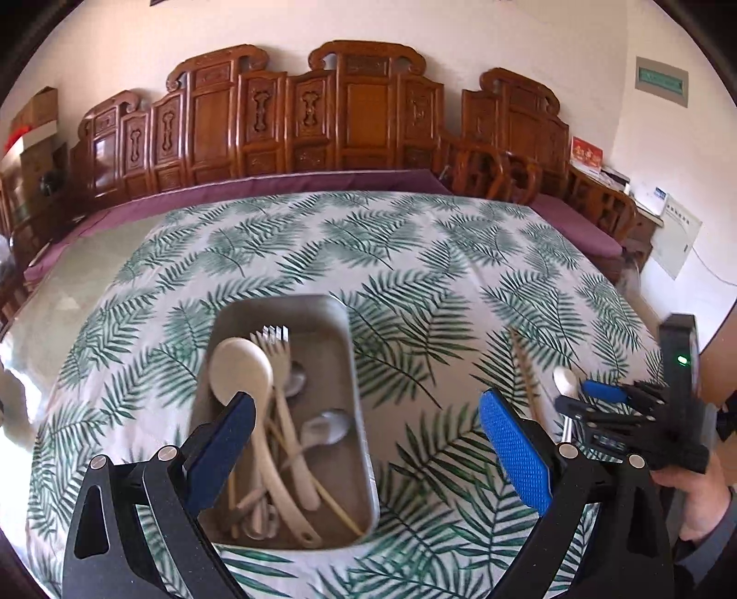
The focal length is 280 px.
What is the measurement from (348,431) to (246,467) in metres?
0.089

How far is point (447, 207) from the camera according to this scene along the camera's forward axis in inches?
23.02

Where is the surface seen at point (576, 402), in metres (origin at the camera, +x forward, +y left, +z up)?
(0.204, -0.196, -0.083)

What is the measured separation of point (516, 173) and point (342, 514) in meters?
1.008

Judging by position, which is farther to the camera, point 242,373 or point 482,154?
point 482,154

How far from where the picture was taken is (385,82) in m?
0.935

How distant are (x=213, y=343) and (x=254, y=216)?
0.372m

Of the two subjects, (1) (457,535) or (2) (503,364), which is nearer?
(1) (457,535)

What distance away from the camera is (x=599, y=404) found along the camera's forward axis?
23.5cm

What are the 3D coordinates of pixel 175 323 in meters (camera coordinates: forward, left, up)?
(0.290, 0.237, -0.012)

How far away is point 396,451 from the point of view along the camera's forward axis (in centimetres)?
20.9

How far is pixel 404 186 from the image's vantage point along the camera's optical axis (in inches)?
38.00

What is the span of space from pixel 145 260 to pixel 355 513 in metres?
0.509

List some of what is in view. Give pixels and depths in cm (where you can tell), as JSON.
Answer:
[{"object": "cream ladle spoon", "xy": [239, 369], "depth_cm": 20.8}, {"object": "fork", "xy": [276, 341], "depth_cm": 23.1}, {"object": "grey metal tray", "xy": [350, 369]}]

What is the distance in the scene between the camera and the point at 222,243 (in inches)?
16.73

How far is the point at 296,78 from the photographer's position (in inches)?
34.73

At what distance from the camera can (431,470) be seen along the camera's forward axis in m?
0.197

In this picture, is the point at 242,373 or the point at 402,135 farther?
the point at 402,135
